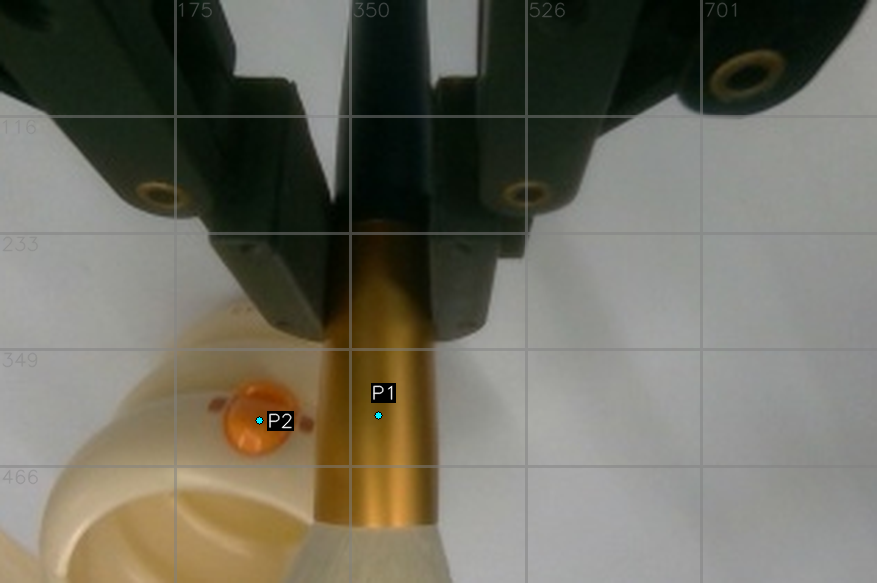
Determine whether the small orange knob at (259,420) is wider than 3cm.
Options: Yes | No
No
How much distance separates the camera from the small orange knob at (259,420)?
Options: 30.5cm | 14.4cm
14.4cm
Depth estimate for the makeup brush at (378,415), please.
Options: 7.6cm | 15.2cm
7.6cm
